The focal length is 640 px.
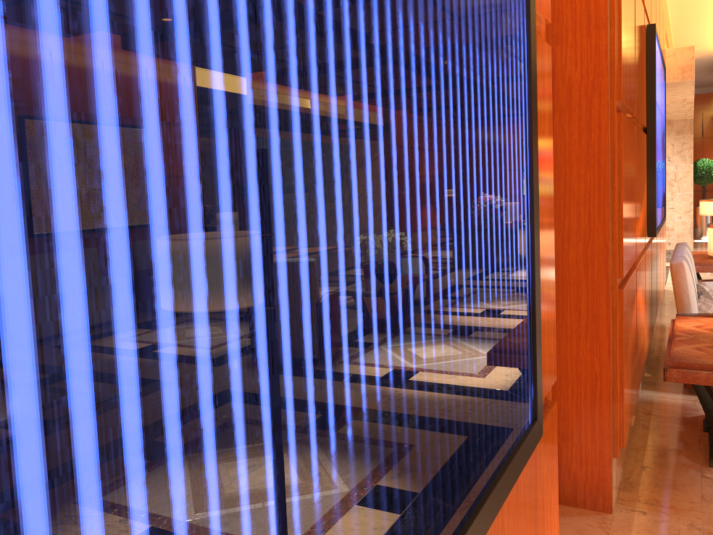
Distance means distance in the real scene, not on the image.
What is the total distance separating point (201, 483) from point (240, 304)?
0.31 feet

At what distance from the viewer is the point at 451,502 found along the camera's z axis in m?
0.68

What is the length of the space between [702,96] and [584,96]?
763 inches

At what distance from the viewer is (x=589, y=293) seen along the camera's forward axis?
116 inches

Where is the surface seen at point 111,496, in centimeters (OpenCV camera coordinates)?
(-11, 10, 28)

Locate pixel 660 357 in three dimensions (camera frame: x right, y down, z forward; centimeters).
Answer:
(262, 77, 558)

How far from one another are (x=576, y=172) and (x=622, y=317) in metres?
0.70

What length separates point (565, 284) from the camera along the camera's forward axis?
9.80ft

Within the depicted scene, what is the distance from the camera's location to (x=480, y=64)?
753 millimetres

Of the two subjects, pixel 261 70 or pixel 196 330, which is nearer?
pixel 196 330

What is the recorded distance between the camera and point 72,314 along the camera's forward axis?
26 centimetres

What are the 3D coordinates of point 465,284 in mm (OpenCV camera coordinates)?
(121, 19, 713)

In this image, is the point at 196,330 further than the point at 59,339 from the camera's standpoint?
Yes

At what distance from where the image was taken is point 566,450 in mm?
3085

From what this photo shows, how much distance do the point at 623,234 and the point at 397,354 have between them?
266 cm

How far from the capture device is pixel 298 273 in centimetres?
41

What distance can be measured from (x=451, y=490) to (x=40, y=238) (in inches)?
21.5

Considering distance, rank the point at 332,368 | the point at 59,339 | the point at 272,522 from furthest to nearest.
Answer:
the point at 332,368
the point at 272,522
the point at 59,339

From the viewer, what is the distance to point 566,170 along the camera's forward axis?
2919 mm

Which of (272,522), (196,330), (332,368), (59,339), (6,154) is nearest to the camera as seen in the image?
(6,154)

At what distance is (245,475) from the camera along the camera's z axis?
365mm

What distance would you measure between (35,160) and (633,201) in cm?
359

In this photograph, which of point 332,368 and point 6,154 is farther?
point 332,368
